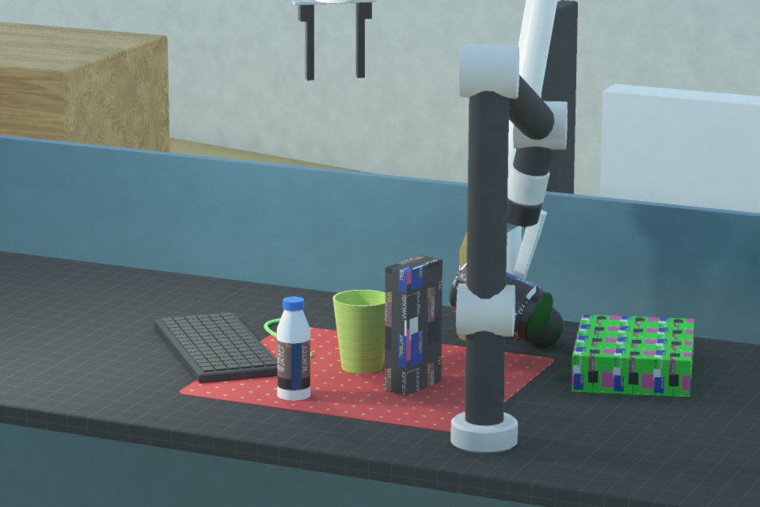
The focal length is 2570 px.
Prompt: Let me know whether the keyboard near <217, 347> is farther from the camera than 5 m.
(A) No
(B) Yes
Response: A

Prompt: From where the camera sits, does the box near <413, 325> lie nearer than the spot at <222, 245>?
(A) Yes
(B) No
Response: A

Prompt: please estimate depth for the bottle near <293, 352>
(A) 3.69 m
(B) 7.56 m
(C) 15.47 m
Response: A

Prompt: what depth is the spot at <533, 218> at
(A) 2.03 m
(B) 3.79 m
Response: B

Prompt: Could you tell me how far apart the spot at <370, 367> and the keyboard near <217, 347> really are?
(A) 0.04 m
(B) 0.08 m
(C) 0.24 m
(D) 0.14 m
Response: C

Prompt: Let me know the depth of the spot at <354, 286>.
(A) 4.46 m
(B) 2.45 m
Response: A

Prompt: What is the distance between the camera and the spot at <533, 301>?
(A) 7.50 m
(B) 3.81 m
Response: B

